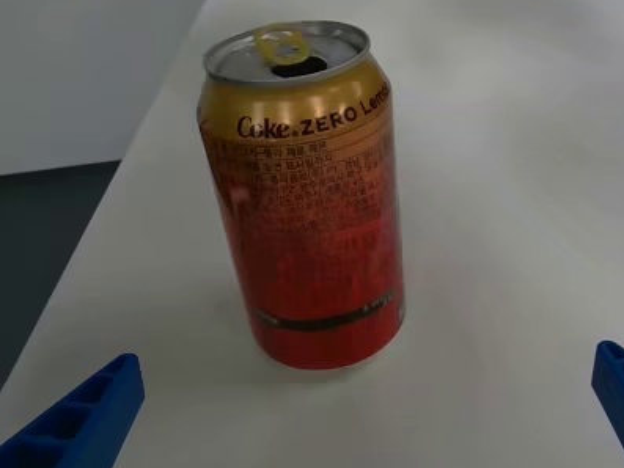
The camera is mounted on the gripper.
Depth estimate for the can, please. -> 0.196 meters or so.
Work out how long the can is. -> 0.130 meters or so.
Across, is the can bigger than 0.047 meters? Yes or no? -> Yes
